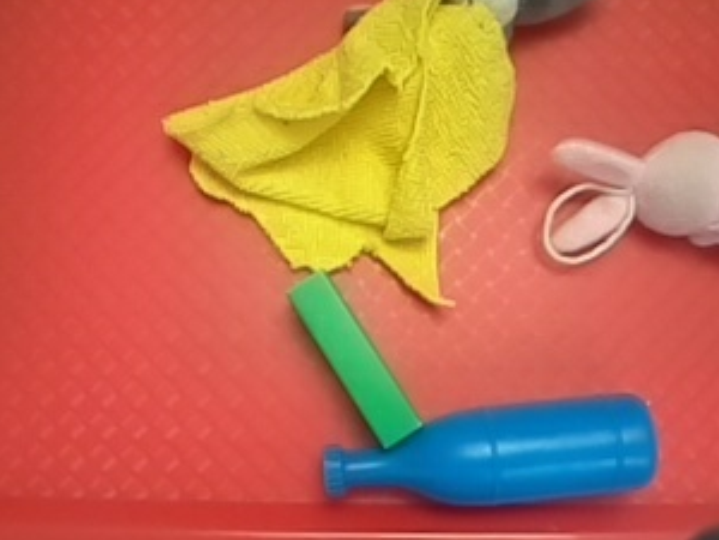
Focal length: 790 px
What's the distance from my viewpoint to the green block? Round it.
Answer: 0.25 m
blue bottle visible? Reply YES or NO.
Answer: YES
